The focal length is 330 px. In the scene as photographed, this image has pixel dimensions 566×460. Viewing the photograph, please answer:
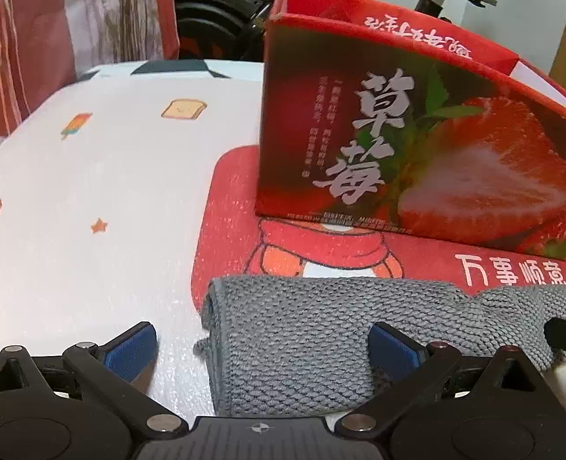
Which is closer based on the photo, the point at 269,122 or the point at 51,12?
the point at 269,122

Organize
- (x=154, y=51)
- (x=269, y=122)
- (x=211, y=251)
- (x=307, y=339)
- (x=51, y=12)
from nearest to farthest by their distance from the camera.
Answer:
(x=307, y=339) < (x=269, y=122) < (x=211, y=251) < (x=51, y=12) < (x=154, y=51)

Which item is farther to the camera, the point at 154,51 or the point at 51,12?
the point at 154,51

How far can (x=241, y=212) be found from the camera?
219 millimetres

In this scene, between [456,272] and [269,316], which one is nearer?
[269,316]

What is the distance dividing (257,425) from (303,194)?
0.515 ft

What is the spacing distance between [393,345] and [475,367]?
0.113 ft

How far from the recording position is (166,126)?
28.4 centimetres

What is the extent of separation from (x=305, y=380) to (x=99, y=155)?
0.241 metres

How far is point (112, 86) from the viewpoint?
0.342 metres

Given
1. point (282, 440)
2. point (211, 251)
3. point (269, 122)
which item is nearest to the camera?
point (282, 440)

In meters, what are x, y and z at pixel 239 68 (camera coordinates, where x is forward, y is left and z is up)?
(0.416, 0.056, 0.223)

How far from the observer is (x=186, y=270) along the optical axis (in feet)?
0.597

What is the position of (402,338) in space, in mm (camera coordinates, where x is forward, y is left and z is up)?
(112, -45, -39)

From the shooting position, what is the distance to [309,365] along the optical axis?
127 mm

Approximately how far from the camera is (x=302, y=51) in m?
0.137

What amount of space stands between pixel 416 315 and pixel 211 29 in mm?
860

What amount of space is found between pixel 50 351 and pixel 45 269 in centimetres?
5.8

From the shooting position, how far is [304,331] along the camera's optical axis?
137 millimetres

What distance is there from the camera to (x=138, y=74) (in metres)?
0.385

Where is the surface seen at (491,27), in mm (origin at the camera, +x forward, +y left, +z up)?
(731, -660, 638)

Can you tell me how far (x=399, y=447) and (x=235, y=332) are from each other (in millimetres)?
91

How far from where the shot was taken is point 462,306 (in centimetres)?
15.3
